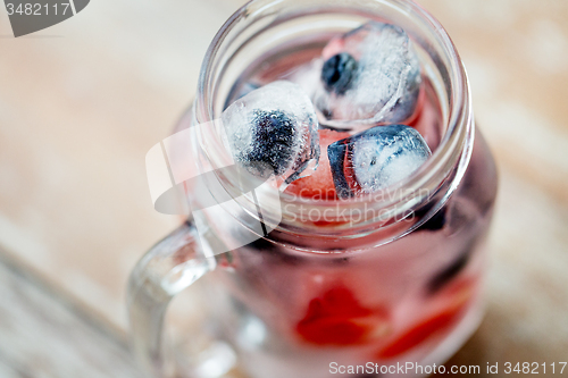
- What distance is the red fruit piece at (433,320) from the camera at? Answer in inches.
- 9.6 in
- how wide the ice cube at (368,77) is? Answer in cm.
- 2.9 cm
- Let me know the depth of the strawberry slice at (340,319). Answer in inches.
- 8.9 in
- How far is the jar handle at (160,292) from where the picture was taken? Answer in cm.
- 23.6 cm
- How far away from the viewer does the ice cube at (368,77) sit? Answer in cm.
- 22.4 cm
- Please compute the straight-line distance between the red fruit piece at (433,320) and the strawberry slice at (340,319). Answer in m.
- 0.034 m
